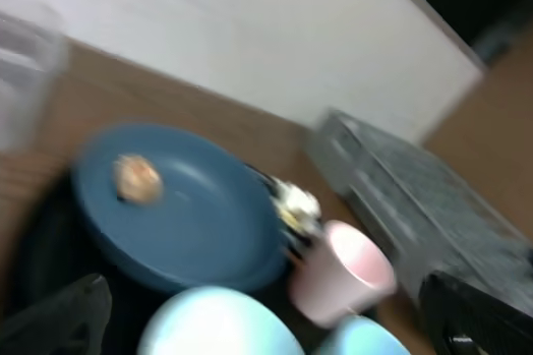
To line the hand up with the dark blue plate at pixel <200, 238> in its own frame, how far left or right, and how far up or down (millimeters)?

66 millimeters left, then 135 millimeters down

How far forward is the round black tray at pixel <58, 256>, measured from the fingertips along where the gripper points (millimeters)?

118 millimeters

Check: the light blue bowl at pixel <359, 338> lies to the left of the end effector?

nope

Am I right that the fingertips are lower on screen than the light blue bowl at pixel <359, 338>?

nope

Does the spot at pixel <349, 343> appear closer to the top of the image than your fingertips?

nope

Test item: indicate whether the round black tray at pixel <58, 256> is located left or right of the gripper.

left

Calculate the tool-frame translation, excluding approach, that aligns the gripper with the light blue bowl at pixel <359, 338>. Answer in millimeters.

68 millimeters right, then 139 millimeters down

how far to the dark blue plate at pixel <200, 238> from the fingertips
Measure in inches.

9.9 inches

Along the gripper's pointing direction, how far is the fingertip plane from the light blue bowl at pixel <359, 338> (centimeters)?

8.9 centimeters

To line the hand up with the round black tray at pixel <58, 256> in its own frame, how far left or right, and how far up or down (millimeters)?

152 millimeters left, then 90 millimeters down

